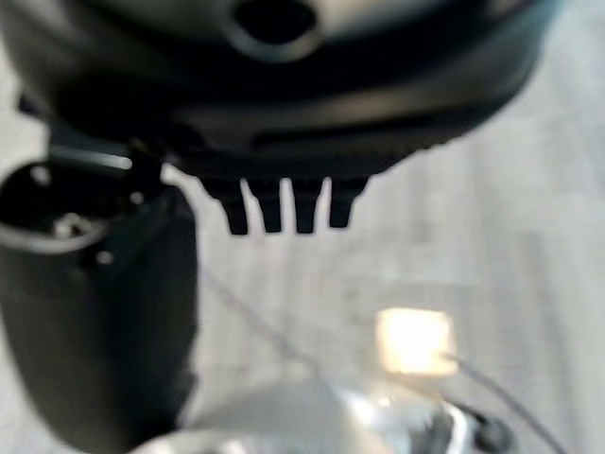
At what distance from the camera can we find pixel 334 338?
0.658 m

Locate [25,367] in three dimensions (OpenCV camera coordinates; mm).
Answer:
(-80, 38, 81)

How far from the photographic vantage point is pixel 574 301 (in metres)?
0.602

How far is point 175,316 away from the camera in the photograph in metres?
0.095

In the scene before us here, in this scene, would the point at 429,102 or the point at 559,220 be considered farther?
the point at 559,220

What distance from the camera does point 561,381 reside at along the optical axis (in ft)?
1.799

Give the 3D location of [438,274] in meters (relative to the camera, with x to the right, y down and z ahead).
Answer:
(0.322, 0.089, 0.675)

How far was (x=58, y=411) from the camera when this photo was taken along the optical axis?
0.089 m

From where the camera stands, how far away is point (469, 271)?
2.181 feet

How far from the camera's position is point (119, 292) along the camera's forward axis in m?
0.074

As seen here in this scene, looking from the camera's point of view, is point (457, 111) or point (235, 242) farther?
point (235, 242)

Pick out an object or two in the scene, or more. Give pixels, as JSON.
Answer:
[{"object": "brass floor plate", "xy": [413, 338]}]

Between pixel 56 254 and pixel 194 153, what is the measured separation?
0.038 meters

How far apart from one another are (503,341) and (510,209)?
32.1 centimetres

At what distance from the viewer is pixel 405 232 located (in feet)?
2.397

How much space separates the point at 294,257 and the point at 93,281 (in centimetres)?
68.8

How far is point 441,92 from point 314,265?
69.4 cm

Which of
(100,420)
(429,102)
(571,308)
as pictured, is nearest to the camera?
(429,102)
